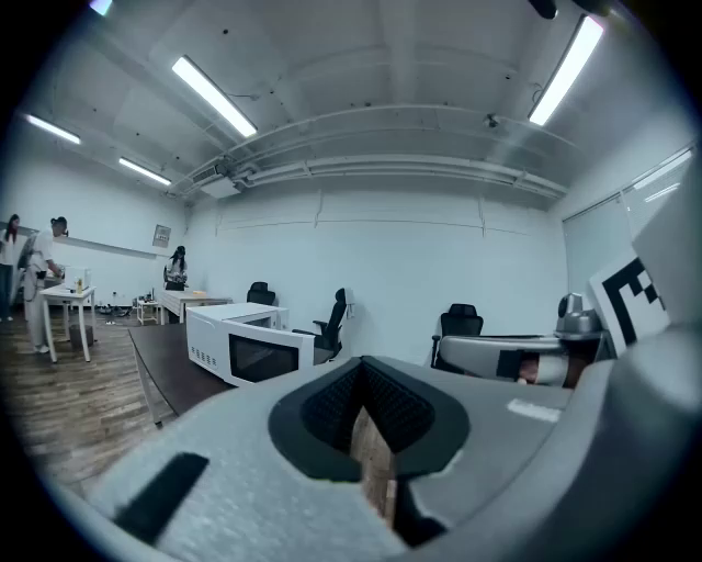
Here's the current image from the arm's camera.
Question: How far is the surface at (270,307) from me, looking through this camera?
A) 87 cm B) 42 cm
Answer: A)

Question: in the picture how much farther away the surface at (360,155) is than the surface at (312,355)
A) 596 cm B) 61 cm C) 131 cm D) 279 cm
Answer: C)

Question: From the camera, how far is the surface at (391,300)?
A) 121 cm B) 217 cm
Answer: B)

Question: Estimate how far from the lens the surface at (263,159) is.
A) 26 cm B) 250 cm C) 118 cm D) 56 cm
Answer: B)

